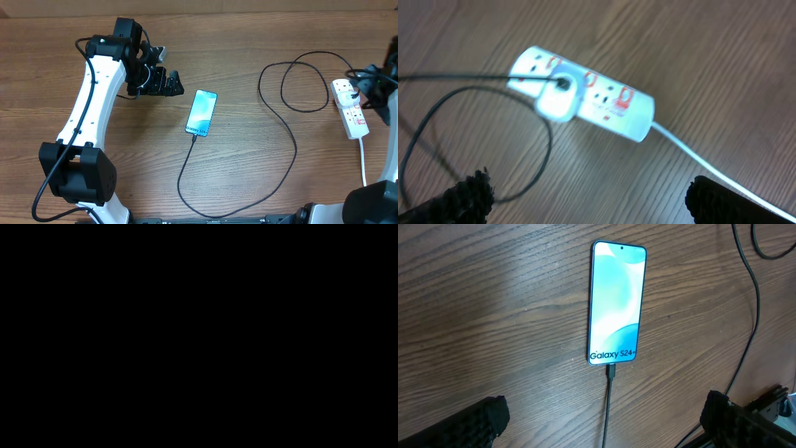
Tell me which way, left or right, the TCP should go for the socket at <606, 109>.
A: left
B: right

B

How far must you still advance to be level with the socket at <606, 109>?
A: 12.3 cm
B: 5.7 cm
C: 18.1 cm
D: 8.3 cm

C

